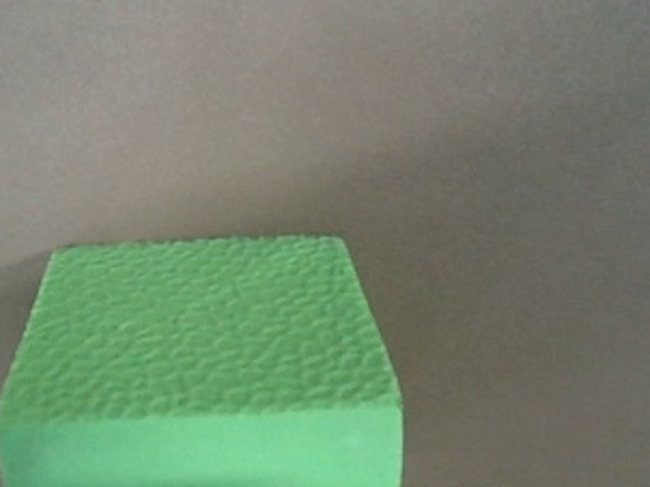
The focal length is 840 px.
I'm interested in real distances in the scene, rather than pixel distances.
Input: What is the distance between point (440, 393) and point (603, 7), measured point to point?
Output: approximately 0.093 metres
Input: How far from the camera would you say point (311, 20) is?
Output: approximately 0.158 metres
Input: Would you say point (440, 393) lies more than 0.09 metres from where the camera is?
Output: yes
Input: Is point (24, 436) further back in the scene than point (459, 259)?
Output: no
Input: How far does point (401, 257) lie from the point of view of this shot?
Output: approximately 0.183 metres
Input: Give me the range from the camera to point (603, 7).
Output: approximately 0.165 metres
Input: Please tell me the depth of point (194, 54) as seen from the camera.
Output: approximately 0.158 metres
